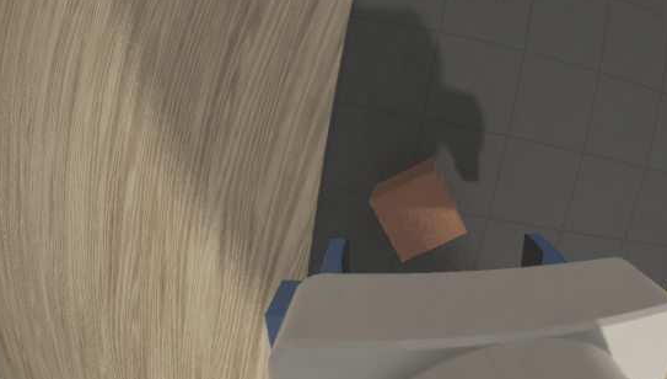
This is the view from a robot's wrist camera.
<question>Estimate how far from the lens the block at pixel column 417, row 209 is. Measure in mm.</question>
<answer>175</answer>
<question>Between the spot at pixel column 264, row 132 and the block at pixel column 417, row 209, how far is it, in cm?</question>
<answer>10.2</answer>
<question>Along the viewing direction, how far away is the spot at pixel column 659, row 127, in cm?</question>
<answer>16.7</answer>
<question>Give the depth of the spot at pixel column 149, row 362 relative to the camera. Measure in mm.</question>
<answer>300</answer>
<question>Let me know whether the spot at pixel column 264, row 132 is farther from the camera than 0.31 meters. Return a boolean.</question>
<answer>false</answer>
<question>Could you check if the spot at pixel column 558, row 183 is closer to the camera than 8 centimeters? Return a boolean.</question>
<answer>false</answer>
